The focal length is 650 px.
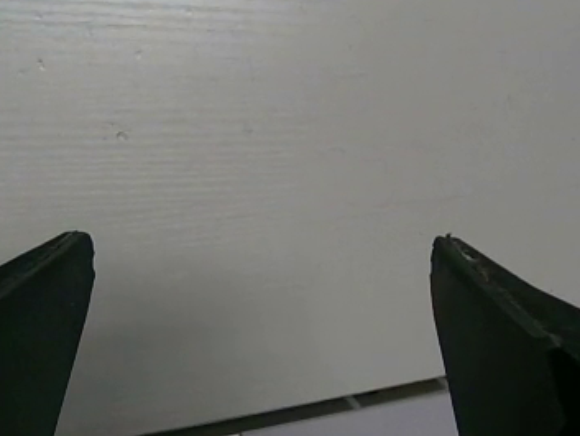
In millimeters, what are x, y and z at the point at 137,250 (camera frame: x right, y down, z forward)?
(-65, 14, 275)

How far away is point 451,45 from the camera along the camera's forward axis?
308 mm

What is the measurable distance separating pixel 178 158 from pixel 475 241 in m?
0.159

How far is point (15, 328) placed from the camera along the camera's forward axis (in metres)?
0.110

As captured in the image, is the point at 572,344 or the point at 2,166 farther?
the point at 2,166

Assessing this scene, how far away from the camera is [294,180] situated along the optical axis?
29.4 centimetres

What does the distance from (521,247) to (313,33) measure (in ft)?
0.526

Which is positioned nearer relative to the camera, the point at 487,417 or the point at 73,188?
the point at 487,417

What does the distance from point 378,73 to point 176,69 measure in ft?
0.310

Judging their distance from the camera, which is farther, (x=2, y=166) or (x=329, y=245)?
(x=329, y=245)

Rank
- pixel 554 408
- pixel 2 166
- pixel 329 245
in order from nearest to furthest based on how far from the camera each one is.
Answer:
pixel 554 408 < pixel 2 166 < pixel 329 245

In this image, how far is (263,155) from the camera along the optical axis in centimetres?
28.7

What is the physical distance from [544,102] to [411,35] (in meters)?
0.086

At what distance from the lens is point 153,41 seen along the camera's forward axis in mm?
262

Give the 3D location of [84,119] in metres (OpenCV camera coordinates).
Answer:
(-0.083, -0.040, 0.258)

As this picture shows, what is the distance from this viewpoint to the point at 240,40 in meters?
0.274

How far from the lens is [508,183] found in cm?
33.3

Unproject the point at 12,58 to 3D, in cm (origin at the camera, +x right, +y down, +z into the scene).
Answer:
(-10.8, -6.2, 24.5)

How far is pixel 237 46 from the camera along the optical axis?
0.274 m

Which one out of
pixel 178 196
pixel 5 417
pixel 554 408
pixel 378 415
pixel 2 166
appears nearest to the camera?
pixel 554 408

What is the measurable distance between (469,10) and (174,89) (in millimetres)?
149

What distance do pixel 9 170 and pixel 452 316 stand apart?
0.192 metres

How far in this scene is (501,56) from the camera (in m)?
0.319
